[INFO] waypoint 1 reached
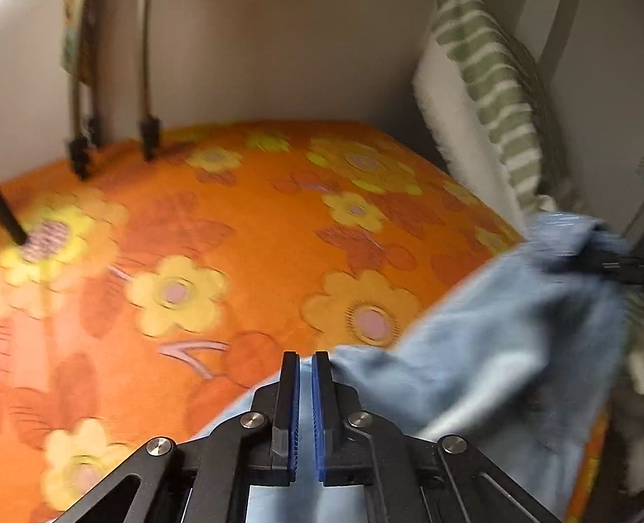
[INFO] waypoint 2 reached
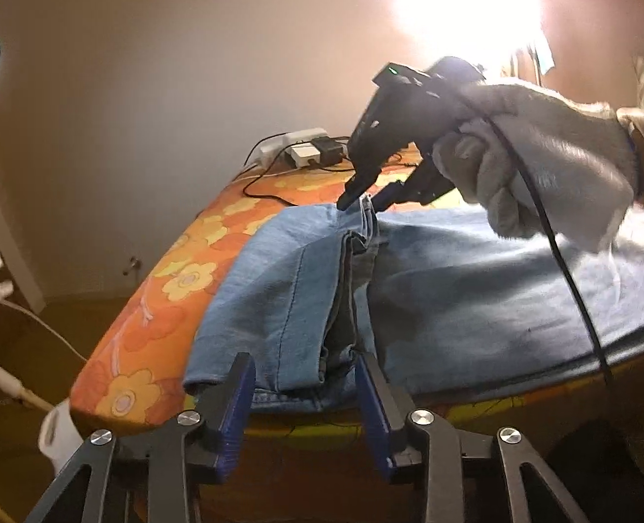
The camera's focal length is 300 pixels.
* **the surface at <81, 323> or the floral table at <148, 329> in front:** floral table at <148, 329>
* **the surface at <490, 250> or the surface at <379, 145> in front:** surface at <379, 145>
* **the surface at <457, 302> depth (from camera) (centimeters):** 19.4
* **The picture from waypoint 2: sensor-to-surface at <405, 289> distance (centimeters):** 21.2
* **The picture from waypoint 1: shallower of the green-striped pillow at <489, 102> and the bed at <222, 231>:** bed
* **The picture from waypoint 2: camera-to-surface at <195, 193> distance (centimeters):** 73.7
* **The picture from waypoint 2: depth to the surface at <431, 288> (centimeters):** 21.0
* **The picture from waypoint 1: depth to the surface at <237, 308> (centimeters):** 18.8
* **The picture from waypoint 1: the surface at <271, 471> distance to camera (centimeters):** 5.8
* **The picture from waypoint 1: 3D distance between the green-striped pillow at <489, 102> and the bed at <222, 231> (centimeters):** 53.3
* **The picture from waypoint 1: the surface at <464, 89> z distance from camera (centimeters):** 45.3
